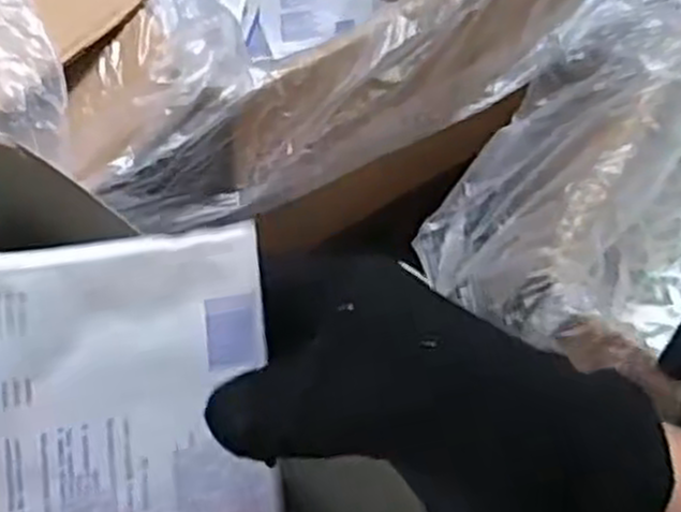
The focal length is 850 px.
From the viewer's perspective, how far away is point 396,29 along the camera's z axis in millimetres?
554

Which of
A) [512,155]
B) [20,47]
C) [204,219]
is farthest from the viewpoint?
[512,155]

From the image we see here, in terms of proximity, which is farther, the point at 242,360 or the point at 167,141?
the point at 167,141

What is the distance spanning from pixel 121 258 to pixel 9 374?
50 millimetres

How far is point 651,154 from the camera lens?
0.55 m

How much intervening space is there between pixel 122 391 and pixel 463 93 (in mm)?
417

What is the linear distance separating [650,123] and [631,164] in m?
0.03

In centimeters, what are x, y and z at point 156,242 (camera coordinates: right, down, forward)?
(-6.0, -0.4, 27.3)

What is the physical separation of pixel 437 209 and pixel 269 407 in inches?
15.49

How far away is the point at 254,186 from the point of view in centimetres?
54.6

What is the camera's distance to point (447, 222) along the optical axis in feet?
2.07

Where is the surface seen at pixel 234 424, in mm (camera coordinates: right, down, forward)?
(-31, 48, 249)

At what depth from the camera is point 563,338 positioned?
0.50m

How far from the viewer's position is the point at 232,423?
0.25m

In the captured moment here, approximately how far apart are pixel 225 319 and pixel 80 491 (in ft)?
0.24

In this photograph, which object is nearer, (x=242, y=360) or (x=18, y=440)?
(x=18, y=440)

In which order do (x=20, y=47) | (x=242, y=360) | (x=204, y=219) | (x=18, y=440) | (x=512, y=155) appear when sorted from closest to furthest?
(x=18, y=440) → (x=242, y=360) → (x=20, y=47) → (x=204, y=219) → (x=512, y=155)

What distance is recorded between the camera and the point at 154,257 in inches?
10.71

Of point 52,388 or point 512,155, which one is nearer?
point 52,388

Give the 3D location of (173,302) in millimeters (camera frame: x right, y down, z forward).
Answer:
(-55, 15, 277)

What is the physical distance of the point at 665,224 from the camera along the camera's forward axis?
2.318 feet

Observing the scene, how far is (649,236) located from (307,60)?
329mm

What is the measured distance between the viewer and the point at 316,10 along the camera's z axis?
929mm
